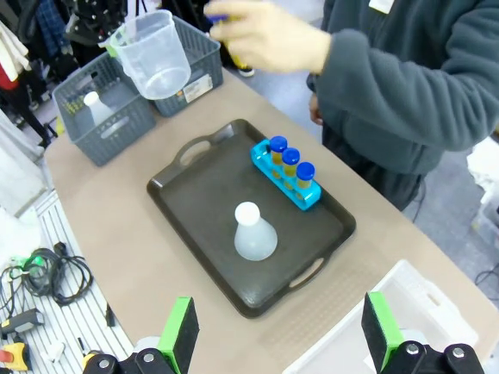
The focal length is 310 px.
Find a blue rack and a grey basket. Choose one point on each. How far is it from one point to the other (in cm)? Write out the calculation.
Blue rack: at (304, 198), depth ≈ 59.9 cm
Grey basket: at (101, 141), depth ≈ 67.1 cm
Offset in the image plane ≈ 50.4 cm
Depth offset = 67.1 - 59.9 = 7.2 cm
Distance = sqrt(offset in the image plane^2 + depth offset^2) = sqrt(50.4^2 + 7.2^2) = 50.9 cm
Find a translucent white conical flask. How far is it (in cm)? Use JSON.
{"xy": [256, 234], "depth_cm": 53.2}
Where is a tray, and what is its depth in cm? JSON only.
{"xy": [199, 193], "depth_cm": 67.6}
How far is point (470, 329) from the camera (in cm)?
45.1
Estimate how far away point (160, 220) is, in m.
0.659
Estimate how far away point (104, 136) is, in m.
0.670
